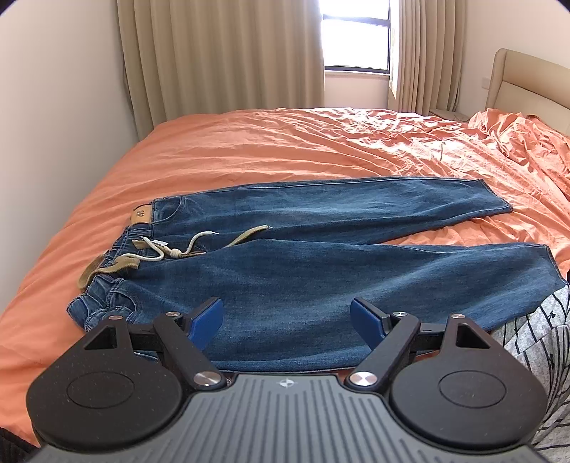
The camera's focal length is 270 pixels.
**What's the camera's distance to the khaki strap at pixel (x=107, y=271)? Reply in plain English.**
35.6cm or so.

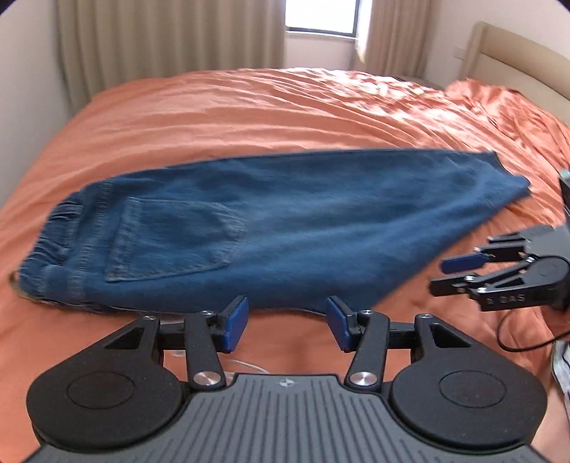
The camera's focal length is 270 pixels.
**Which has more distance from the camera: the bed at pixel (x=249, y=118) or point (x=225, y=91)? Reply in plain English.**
Point (x=225, y=91) is the more distant one.

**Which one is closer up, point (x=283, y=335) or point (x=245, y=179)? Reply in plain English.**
Point (x=283, y=335), by the look of it.

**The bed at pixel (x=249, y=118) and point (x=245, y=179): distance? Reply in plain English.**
I'd say 23.2cm.

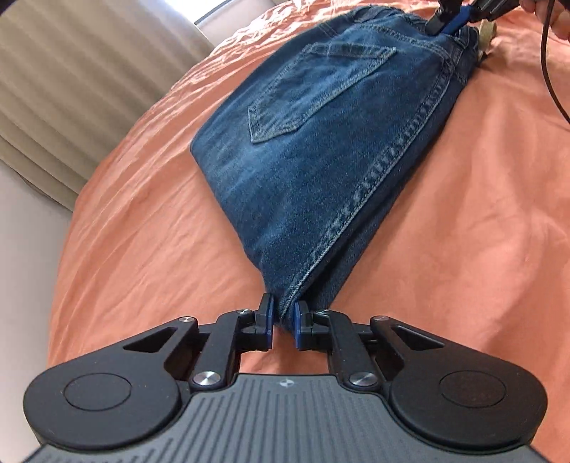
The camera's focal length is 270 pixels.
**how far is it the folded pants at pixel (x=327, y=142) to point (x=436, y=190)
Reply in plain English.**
Just about 8.7cm.

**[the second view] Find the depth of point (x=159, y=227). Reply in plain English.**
Somewhere near 28.9cm.

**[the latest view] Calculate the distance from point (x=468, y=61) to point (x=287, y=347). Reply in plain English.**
Somewhere around 29.8cm.

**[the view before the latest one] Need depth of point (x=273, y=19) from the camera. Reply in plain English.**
Point (x=273, y=19) sits about 120.8cm away.

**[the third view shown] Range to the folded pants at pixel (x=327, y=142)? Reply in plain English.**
It's roughly 18.9cm from the lens.

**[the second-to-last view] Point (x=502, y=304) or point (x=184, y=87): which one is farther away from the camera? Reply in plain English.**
Point (x=184, y=87) is the more distant one.

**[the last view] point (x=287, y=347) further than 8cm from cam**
yes

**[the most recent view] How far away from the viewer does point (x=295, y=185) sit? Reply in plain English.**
18.9cm, roughly.

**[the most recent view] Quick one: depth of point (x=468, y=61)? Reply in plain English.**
That's 17.1cm.

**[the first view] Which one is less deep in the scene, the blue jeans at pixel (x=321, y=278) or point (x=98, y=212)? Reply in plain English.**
The blue jeans at pixel (x=321, y=278) is closer to the camera.

